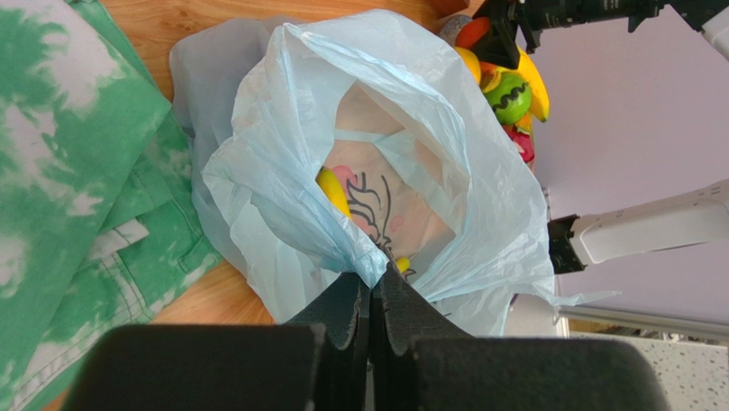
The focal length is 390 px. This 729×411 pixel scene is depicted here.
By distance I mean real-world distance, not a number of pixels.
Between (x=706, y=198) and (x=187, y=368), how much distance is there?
57.8cm

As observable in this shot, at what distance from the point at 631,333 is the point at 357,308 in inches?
104.32

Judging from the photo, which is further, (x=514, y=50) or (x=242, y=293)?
(x=514, y=50)

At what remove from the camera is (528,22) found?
0.45 meters

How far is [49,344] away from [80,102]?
0.14 m

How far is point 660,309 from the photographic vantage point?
78.7cm

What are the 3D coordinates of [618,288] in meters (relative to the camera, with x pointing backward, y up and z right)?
(-0.828, -0.182, 0.555)

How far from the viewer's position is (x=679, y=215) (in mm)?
450

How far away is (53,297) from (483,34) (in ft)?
1.59

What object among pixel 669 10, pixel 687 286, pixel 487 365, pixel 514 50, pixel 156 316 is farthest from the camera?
pixel 687 286

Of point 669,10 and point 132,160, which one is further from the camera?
point 669,10

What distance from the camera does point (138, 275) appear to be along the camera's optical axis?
0.841ft

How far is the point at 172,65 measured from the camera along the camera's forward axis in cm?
29.8

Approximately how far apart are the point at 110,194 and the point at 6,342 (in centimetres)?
9.0

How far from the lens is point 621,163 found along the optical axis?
0.77 metres

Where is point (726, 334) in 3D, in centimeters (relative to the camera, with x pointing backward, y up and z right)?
(-71.7, -24.7, 69.2)

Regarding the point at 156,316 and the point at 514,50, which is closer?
the point at 156,316

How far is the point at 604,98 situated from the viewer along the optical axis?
0.75 m

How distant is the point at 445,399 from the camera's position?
30 mm

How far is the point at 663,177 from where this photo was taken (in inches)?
28.60

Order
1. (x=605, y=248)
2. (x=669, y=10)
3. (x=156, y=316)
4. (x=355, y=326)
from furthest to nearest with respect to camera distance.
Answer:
(x=669, y=10)
(x=605, y=248)
(x=156, y=316)
(x=355, y=326)

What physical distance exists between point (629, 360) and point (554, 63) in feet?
2.96

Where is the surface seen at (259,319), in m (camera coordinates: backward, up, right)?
(-0.349, -0.102, -0.093)
